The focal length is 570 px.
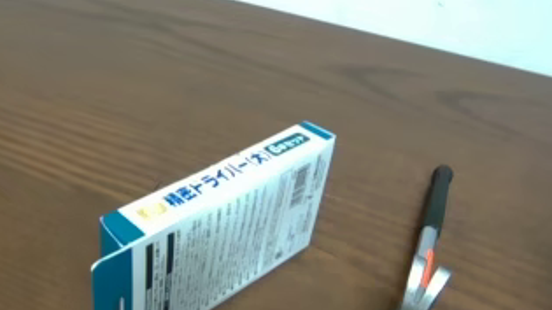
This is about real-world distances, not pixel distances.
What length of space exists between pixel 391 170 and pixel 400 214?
4.8cm

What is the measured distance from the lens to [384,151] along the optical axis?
444 millimetres

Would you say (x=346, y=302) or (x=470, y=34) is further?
(x=470, y=34)

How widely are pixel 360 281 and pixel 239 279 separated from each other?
0.074 meters

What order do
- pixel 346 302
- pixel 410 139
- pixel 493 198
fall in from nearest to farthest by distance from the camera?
pixel 346 302, pixel 493 198, pixel 410 139

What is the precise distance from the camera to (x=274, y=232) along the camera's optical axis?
0.301 m

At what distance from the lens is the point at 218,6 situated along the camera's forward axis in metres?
0.609

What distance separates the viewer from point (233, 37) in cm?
55.4

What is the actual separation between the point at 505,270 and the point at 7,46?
415 millimetres

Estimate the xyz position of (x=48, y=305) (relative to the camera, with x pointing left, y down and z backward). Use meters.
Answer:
(0.115, 0.076, -0.271)

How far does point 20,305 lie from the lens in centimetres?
26.7

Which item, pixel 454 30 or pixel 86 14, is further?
pixel 454 30

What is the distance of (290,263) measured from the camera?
0.332 m

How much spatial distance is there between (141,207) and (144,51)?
298 mm

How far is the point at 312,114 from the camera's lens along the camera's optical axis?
467 mm

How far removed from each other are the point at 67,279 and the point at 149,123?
158 millimetres

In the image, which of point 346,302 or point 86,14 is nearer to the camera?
point 346,302

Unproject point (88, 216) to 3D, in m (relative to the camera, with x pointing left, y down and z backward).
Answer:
(0.112, 0.036, -0.326)

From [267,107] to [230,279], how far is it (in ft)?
0.660

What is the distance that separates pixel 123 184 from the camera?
1.167 ft

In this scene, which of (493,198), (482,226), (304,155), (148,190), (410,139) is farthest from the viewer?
(410,139)

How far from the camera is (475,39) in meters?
0.601

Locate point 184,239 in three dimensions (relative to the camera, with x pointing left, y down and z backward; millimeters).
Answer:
(40, 36, -241)
